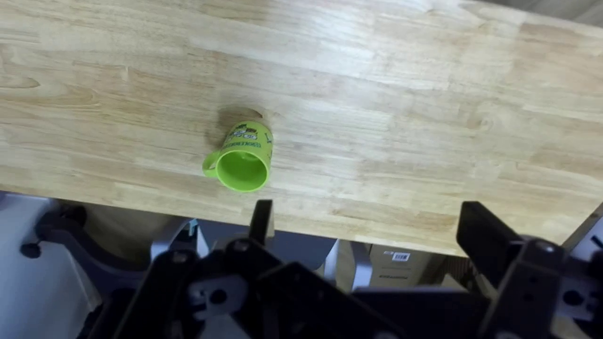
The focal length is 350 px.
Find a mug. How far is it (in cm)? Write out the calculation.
Pixel: (237, 164)
Edges: (227, 186), (260, 123)
Size in pixels = sqrt((260 - 227)**2 + (186 - 123)**2) = 71 px
Real size ~ 12.2 cm
Distance from the camera = focal length * real size / size in pixels = 350 * 12.2 / 71 = 60.1 cm
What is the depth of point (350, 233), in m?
0.771
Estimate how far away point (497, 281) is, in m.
0.131
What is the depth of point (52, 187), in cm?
71.1
